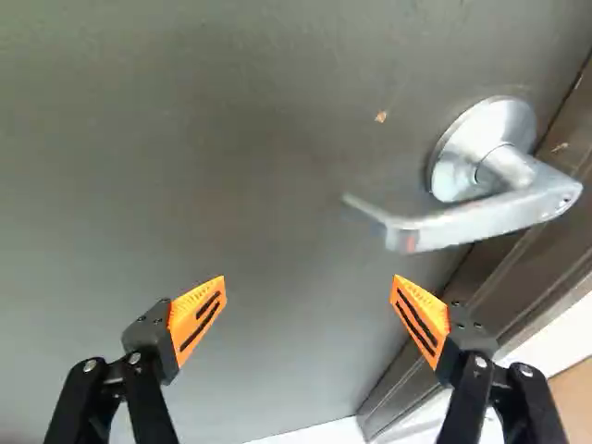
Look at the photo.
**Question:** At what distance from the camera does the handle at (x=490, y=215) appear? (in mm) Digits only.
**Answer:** 122

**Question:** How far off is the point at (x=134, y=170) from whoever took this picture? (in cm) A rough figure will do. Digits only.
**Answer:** 14

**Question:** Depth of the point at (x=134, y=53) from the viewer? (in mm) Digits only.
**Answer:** 104

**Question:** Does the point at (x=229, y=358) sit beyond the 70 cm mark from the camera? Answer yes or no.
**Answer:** No

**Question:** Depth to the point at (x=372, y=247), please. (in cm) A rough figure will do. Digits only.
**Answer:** 23

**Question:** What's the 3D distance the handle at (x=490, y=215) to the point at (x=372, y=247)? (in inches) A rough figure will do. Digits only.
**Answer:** 4

